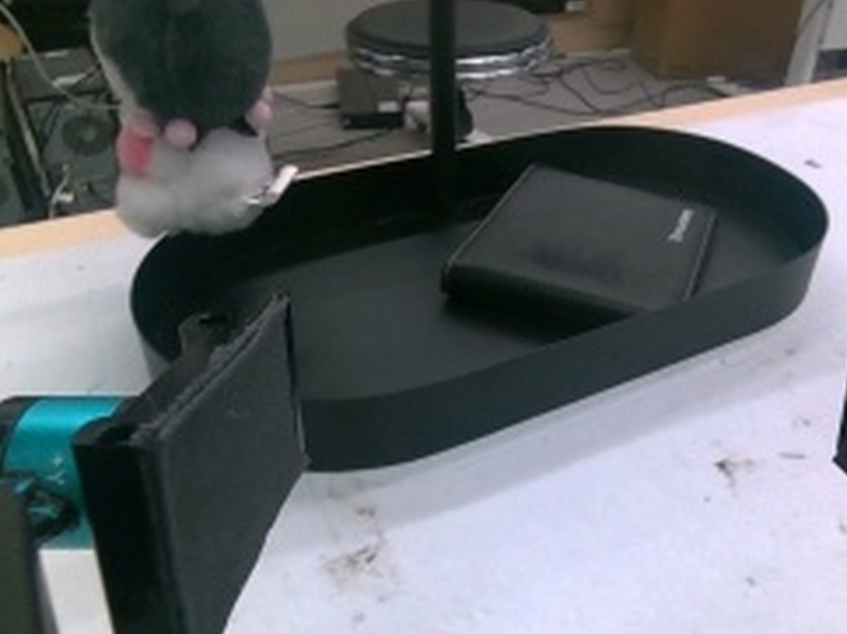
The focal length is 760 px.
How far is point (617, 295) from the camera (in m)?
0.30
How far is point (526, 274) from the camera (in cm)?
31.0
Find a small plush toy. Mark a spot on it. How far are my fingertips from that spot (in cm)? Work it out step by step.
Where the fingertips would meet: at (569, 379), depth ≈ 11.4 cm
Small plush toy: at (180, 36), depth ≈ 25.0 cm
Forward = object depth − fingertip depth = 25.0 − 11.4 = 13.6 cm
Right of the fingertips ≈ -11.7 cm
Down from the fingertips ≈ -10.4 cm
Total distance = √(forward² + right² + down²) = √(13.6² + (-11.7)² + (-10.4)²) = 20.7 cm
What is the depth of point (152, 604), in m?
0.07
